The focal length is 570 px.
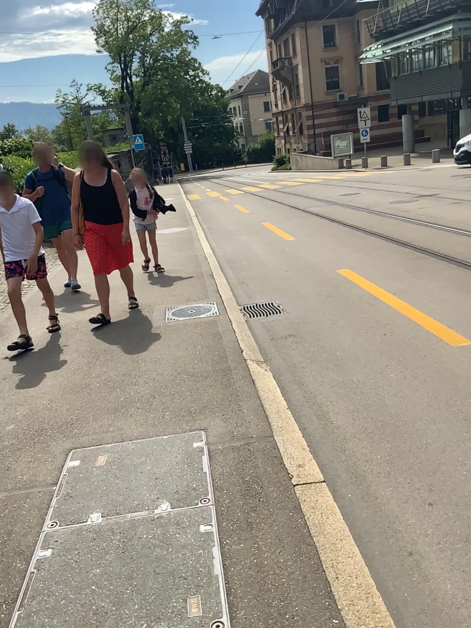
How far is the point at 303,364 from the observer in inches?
161

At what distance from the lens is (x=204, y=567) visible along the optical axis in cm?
210

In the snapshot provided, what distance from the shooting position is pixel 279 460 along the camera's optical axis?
2.75 meters

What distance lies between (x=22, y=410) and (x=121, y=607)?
194 centimetres

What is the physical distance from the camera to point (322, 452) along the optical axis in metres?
2.93

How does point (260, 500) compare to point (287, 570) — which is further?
point (260, 500)

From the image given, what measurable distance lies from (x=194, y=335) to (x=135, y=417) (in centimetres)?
150

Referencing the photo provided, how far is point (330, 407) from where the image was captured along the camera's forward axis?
3.43 meters

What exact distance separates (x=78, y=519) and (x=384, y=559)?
127cm

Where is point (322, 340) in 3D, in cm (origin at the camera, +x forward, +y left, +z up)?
(451, -69, -21)

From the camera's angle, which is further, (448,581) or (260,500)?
(260,500)

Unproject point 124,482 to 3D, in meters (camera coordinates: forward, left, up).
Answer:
(2.71, 0.52, -0.79)

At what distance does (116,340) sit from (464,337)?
9.04ft

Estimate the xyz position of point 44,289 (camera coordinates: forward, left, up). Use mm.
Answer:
(4603, 1543, 198)

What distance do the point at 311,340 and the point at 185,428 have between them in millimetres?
1664

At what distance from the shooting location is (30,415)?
3.49 m

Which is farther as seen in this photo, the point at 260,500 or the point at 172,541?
the point at 260,500

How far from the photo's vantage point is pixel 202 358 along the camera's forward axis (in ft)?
13.8

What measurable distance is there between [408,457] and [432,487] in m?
0.26

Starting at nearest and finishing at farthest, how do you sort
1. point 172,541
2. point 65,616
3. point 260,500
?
point 65,616 → point 172,541 → point 260,500

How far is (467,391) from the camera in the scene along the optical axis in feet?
11.0

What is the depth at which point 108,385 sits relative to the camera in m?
3.85

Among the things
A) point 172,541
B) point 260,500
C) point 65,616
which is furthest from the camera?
point 260,500
